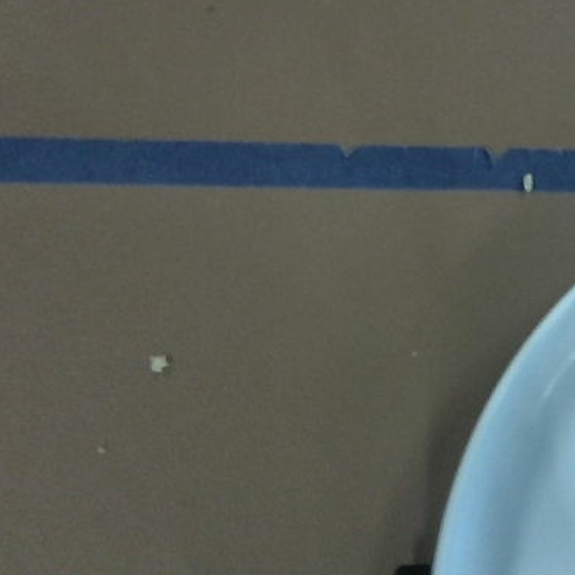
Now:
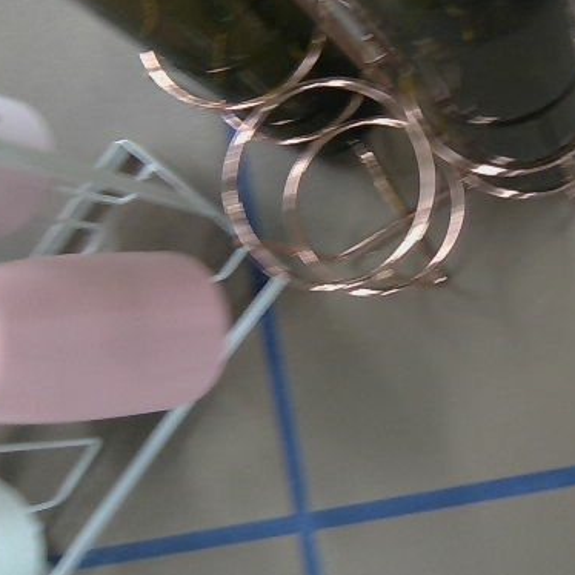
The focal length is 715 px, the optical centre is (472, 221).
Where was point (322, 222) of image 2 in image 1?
out of view
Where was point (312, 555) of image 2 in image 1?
out of view
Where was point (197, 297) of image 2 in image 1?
out of view
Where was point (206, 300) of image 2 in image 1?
out of view
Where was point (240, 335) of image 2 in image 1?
out of view
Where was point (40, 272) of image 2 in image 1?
out of view
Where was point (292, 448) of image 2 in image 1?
out of view
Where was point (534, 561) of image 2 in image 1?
out of view
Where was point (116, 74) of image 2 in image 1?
out of view
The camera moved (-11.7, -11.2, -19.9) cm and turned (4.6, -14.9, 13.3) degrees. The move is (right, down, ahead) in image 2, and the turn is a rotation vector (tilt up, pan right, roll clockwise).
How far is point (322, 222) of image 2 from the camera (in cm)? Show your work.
Match in image 1: out of view, so can't triangulate
Estimated depth ≈ 41.2 cm
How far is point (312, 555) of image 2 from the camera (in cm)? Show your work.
Match in image 1: out of view, so can't triangulate
Estimated depth ≈ 39.0 cm
